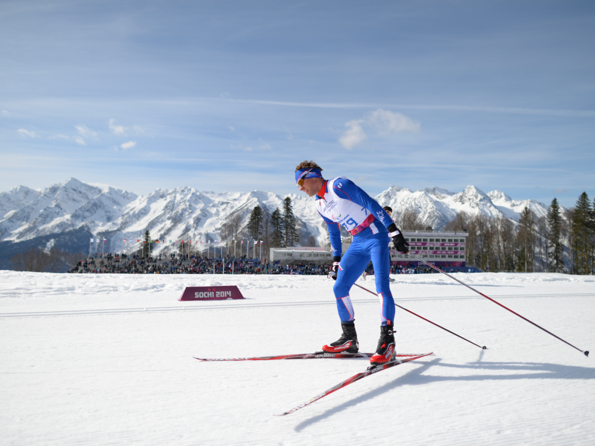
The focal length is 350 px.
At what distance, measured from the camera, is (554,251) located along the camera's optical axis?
176 feet

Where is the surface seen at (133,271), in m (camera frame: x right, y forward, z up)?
(-15.06, 32.77, -4.45)

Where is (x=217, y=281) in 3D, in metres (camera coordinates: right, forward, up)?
(-3.12, 13.78, -2.29)

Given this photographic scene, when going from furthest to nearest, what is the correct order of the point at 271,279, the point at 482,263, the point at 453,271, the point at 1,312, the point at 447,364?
the point at 482,263, the point at 453,271, the point at 271,279, the point at 1,312, the point at 447,364

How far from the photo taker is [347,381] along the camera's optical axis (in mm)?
2939

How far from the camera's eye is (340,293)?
4009 mm

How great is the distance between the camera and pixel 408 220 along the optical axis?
253 feet

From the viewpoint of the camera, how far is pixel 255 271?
36.7 metres

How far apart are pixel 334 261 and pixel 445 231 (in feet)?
259

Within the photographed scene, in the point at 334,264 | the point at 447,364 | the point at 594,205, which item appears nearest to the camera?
the point at 447,364

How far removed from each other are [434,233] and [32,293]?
5932cm

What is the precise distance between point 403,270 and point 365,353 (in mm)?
35689

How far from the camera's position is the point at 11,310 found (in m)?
7.60

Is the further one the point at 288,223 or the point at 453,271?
the point at 288,223

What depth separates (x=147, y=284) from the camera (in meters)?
12.4

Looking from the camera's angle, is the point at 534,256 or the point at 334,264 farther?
the point at 534,256

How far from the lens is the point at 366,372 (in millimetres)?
3178

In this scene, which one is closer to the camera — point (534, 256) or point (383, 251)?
point (383, 251)

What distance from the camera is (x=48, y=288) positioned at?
11.3 m

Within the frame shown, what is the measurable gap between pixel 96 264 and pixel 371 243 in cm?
4488

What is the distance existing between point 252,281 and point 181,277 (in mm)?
4071

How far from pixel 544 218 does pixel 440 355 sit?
7750 centimetres

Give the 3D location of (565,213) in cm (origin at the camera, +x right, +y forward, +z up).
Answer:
(4484, 5770, 160)
